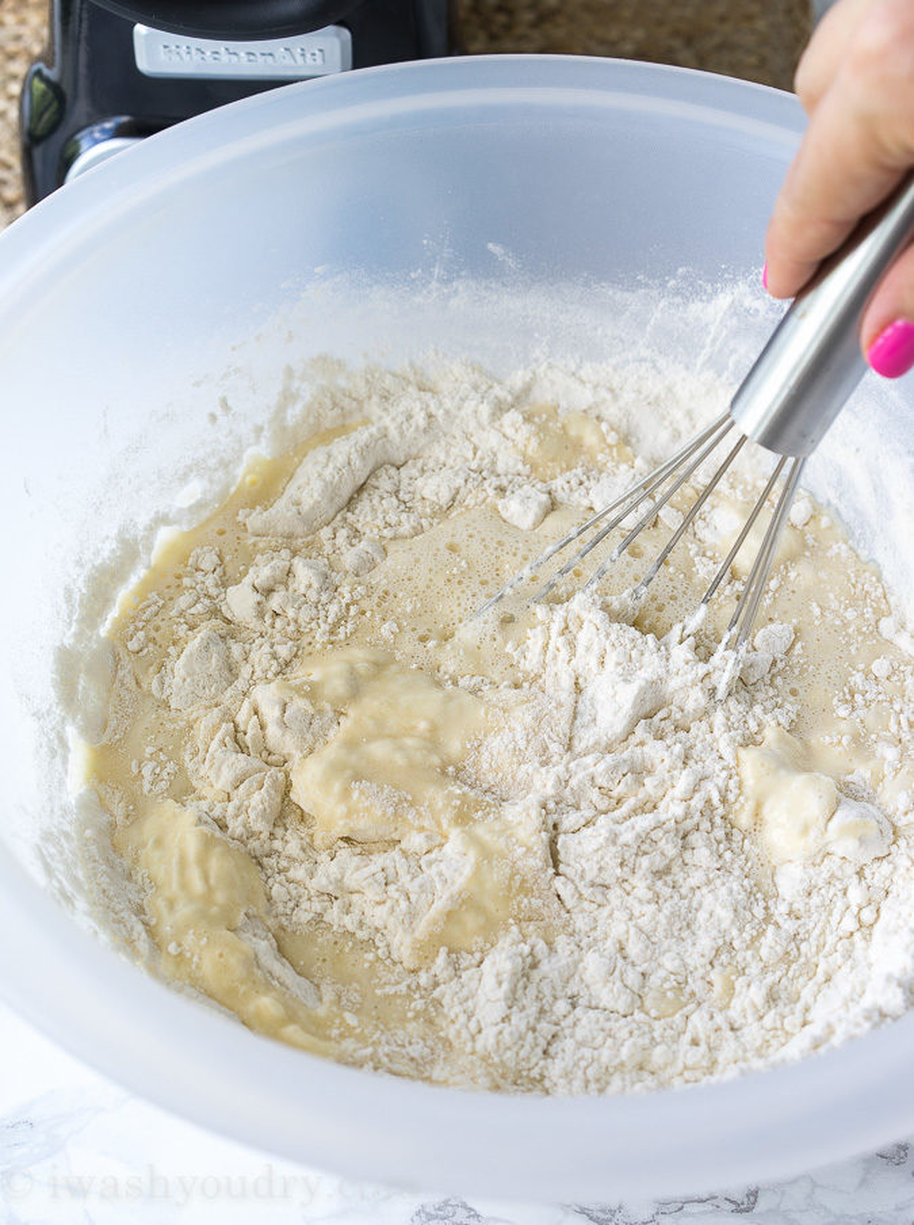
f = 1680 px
The camera is separated from the whisk wire loop at (658, 500) by sixteen inches.
Of the spot at pixel (605, 278) and the spot at pixel (238, 758), the one sitting further away is the spot at pixel (605, 278).
From the look of it, the spot at pixel (405, 721) is fifteen inches from the camera.
The depth of the spot at pixel (155, 69) is sixteen inches.
